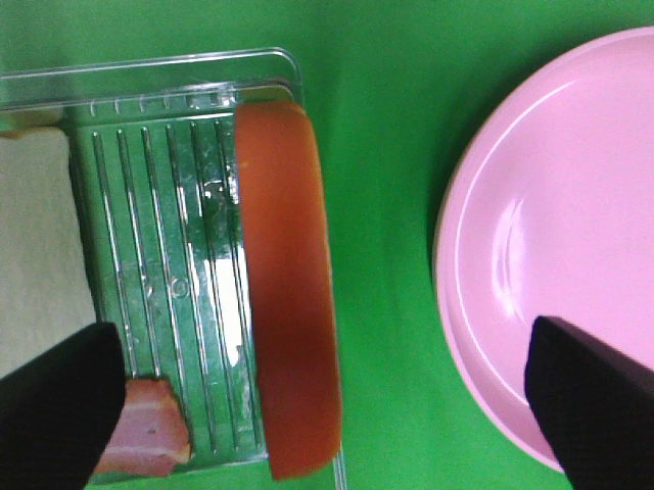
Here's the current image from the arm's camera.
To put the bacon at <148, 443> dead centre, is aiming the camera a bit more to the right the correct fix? no
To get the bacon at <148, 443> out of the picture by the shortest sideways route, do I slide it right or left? left
